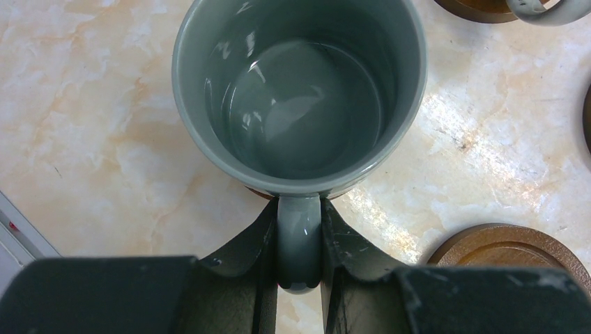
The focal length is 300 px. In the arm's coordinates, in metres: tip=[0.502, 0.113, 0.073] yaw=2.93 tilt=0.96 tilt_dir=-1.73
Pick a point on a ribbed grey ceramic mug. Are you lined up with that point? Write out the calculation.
Ribbed grey ceramic mug: at (300, 71)
Spot straight below the gripper: (300, 206)
Gap right in the picture ≈ 0.000 m
Gap up in the picture ≈ 0.066 m
Picture right, in the arm's axes = (cos(yaw), sin(yaw)) = (cos(2.93), sin(2.93)) = (-0.978, 0.210)
Picture up, in the arm's axes = (-sin(yaw), cos(yaw)) = (-0.210, -0.978)
Move = gap right × picture right + gap up × picture up = 0.000 × (-0.978, 0.210) + 0.066 × (-0.210, -0.978) = (-0.014, -0.065) m
Target = tip + move = (0.502, 0.113) + (-0.014, -0.065) = (0.488, 0.048) m
Distance to move = √((-0.014)² + (-0.065)²) = 0.066 m
Lined up (within 0.02 m)? 0.066 ≥ 0.02, so no
